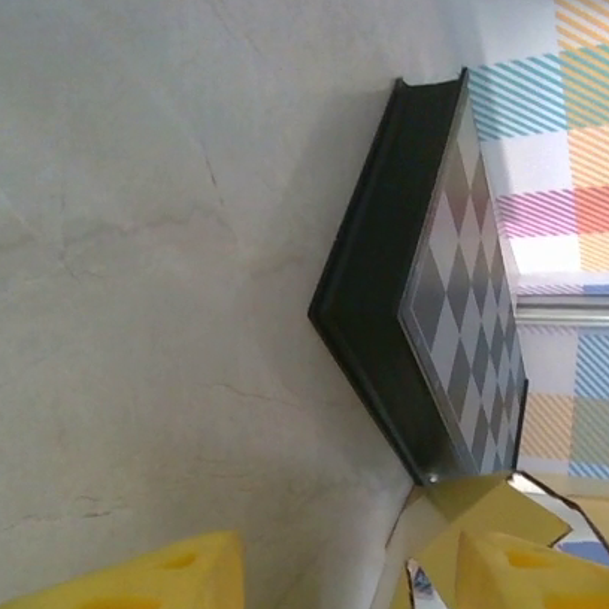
sideways offset of the checkered board near (458, 323) from fingertips - 7cm right
gripper advance to level with the checkered board near (458, 323) - 25cm
